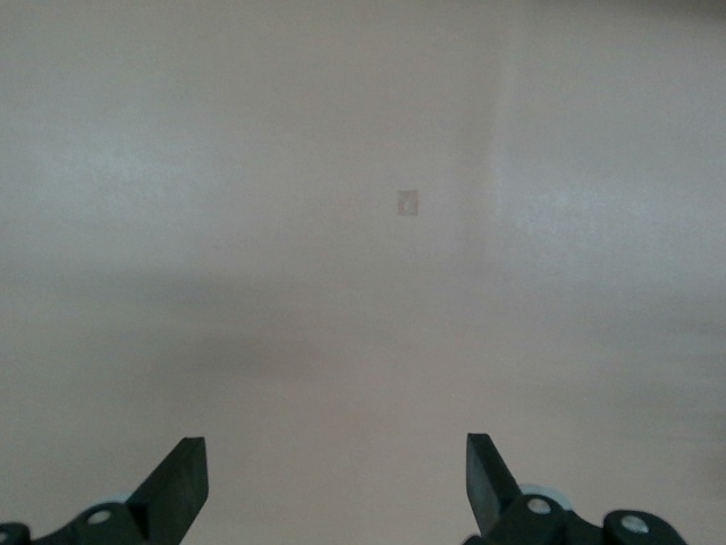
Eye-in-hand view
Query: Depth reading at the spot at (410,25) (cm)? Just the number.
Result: 51
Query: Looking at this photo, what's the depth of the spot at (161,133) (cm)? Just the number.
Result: 52
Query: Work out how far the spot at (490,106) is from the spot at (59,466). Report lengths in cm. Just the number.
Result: 69
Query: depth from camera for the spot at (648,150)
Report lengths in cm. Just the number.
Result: 51
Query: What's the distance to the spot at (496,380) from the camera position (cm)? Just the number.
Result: 53
